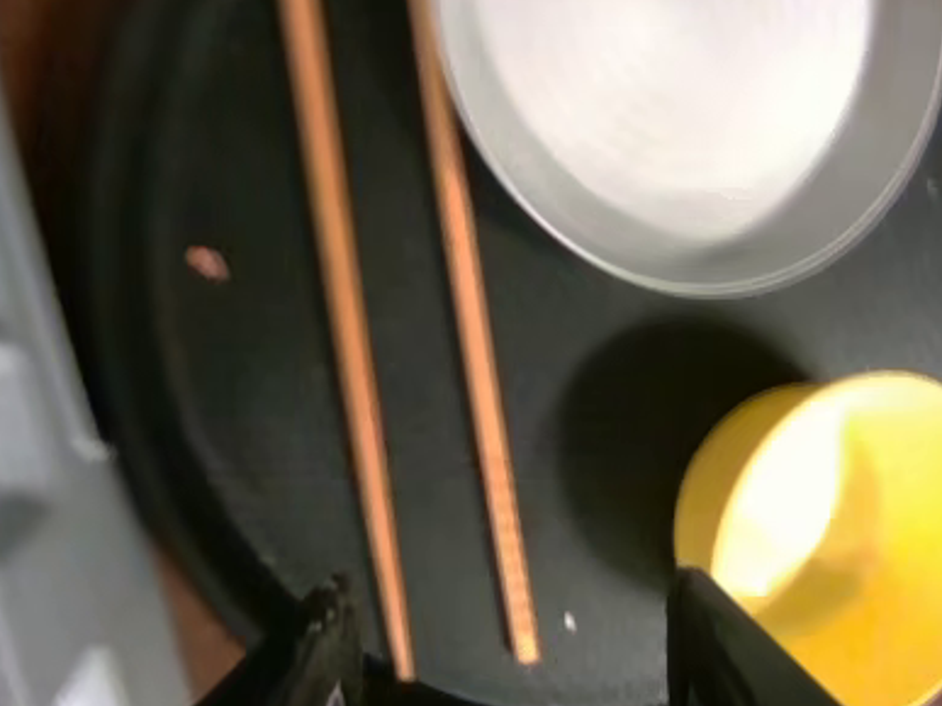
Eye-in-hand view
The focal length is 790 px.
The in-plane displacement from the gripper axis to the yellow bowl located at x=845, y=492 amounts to 127 millimeters right and 118 millimeters down.
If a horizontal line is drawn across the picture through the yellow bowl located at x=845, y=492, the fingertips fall below it.
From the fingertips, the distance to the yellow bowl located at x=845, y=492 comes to 248 millimeters.
